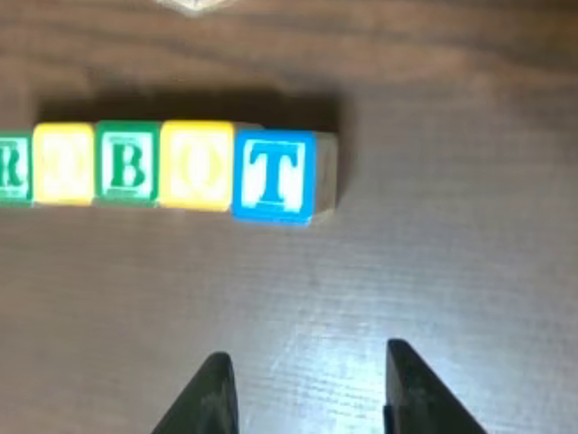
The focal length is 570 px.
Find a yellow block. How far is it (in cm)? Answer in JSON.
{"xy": [60, 140], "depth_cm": 22.8}
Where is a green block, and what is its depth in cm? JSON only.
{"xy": [127, 140], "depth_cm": 21.7}
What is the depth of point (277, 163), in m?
0.196
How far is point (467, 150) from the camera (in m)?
0.204
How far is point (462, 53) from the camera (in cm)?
20.3
